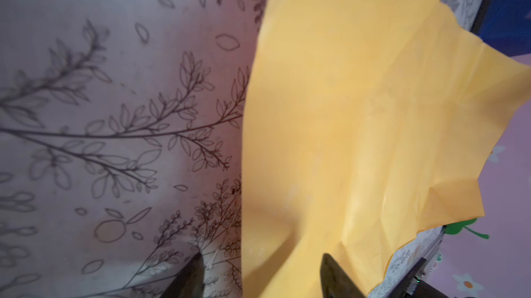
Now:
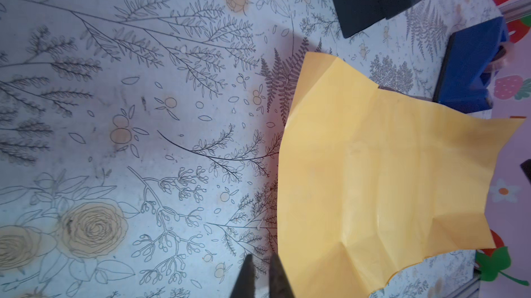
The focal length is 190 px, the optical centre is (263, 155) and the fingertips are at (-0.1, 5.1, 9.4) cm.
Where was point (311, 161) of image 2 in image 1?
[314, 132]
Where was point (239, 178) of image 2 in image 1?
[149, 180]
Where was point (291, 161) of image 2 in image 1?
[275, 139]
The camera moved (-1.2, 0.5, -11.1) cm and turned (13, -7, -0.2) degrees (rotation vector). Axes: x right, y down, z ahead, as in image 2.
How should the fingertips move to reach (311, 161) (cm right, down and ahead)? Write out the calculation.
Same point in image 1: (314, 132)
Lens distortion: small
Corrected for the turn = (314, 132) rotated by (-13, 7, 0.2) degrees = (340, 176)
Parallax in x = 340 − 311 = 29 px
Pixels from centre = 340 − 263 = 77 px
Depth = (focal length × move right − pixels from centre × move ahead) / parallax = (190 × (-1.2) − 77 × (-11.1)) / 29 = (-228 − (-854.7)) / 29 = 626.7 / 29 = 21.6 cm
Right of the camera = (x − centre x) × depth / focal length = (311 − 263) × 21.6 / 190 = 5.5 cm
Down from the camera = (y − centre y) × depth / focal length = (161 − 155) × 21.6 / 190 = 0.7 cm
From the fingertips = (right, down, depth) − fingertips = (5.5, 0.7, 21.6) − (-0.1, 5.1, 9.4) = (5.6, -4.4, 12.2) cm
Between the fingers? no
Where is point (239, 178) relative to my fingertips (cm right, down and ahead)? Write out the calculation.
Same point in image 1: (149, 180)
Lens distortion: small
Corrected for the turn = (149, 180) rotated by (-13, 7, 0.2) degrees = (173, 223)
Parallax in x = 173 − 239 = -66 px
Pixels from centre = 173 − 263 = -90 px
Depth = (focal length × move right − pixels from centre × move ahead) / parallax = (190 × (-1.2) − (-90) × (-11.1)) / (-66) = (-228 − 999) / (-66) = -1227 / (-66) = 18.6 cm
Right of the camera ≈ -2.3 cm
Down from the camera ≈ 2.1 cm
From the fingertips = (right, down, depth) − fingertips = (-2.3, 2.1, 18.6) − (-0.1, 5.1, 9.4) = (-2.2, -3.0, 9.2) cm
Between the fingers? no
